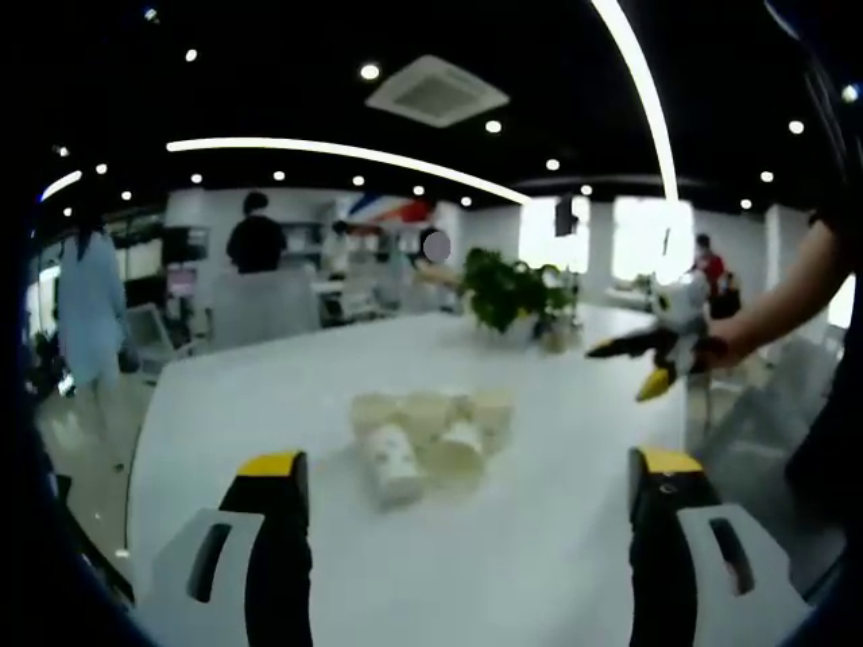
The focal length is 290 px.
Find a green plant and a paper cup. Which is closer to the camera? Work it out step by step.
Green plant: pixel (504, 290), depth ≈ 81.5 cm
Paper cup: pixel (387, 452), depth ≈ 30.4 cm
Comparison: 30.4 < 81.5
Closer: paper cup
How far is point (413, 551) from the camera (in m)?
0.22
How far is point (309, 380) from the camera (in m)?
0.61
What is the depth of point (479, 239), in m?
5.81
